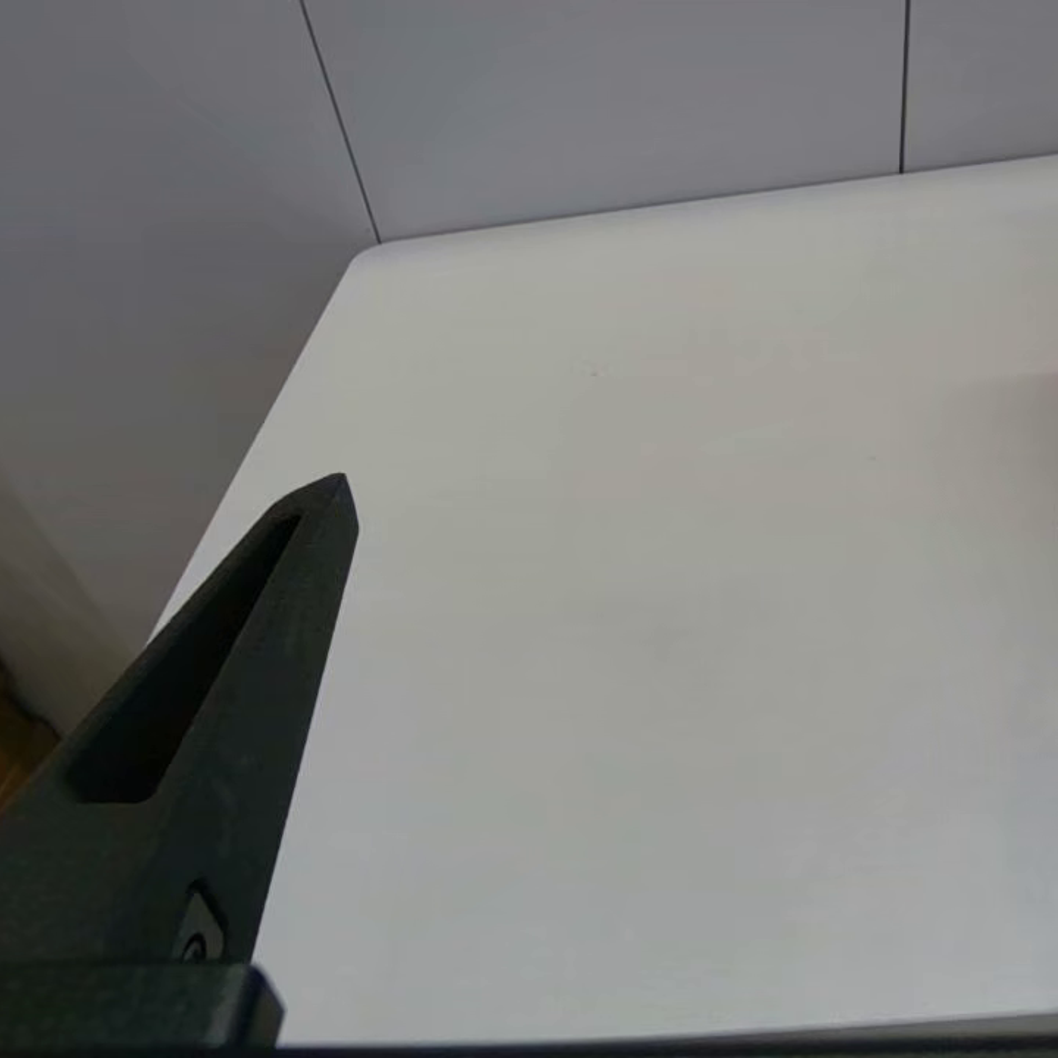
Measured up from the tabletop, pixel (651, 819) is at 0.0 cm.
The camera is 27.8 cm above the tabletop.
